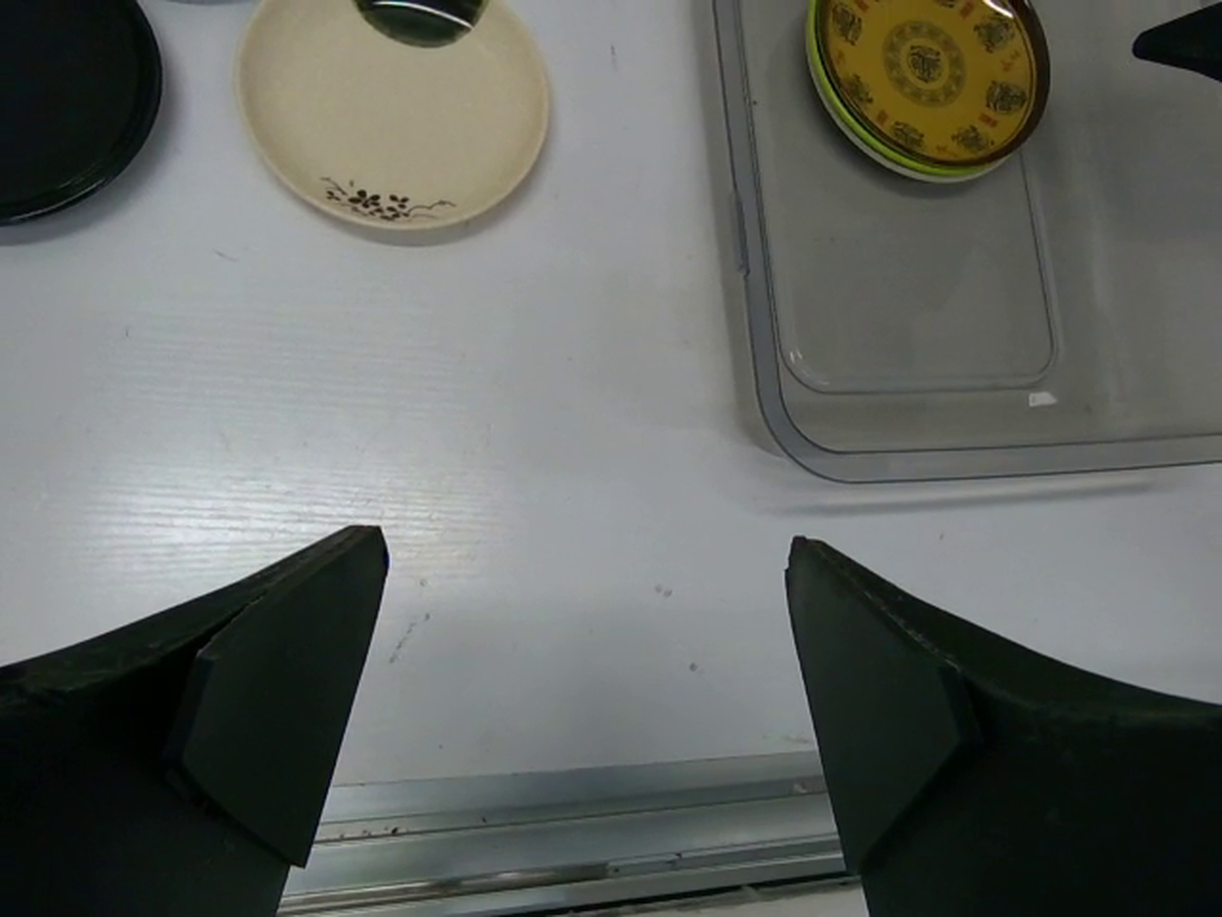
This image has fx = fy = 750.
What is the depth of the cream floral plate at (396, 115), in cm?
36.1
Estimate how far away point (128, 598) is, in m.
0.324
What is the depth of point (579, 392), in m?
0.381
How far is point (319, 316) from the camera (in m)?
0.359
